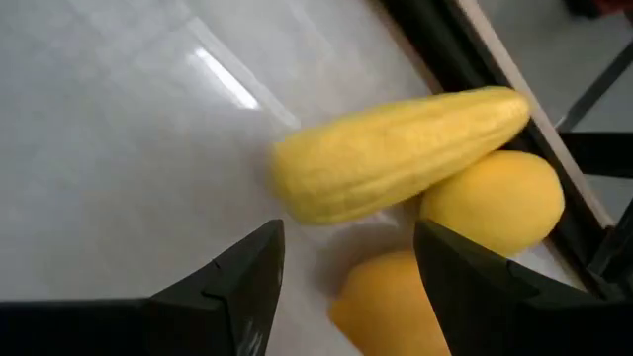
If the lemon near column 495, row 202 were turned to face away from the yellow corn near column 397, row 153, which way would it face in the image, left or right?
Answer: right
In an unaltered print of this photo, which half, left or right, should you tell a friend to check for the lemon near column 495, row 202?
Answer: right
